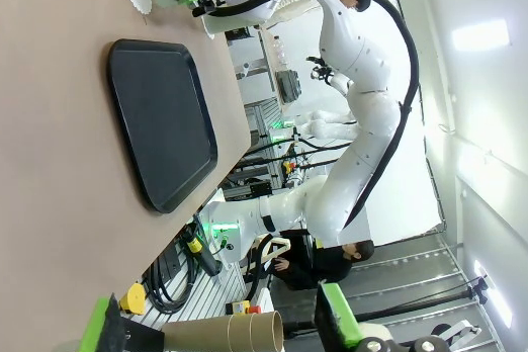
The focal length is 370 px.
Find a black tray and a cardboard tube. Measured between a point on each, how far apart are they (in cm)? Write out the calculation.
Black tray: at (153, 79), depth ≈ 59.6 cm
Cardboard tube: at (265, 324), depth ≈ 64.7 cm
Gap across the image ≈ 48.3 cm
Depth gap = 64.7 - 59.6 = 5.1 cm
Total distance = √(gap across the image² + depth gap²) = √(48.3² + 5.1²) = 48.6 cm
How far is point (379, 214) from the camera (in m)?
2.710
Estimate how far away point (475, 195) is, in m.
3.149
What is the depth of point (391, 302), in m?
3.365
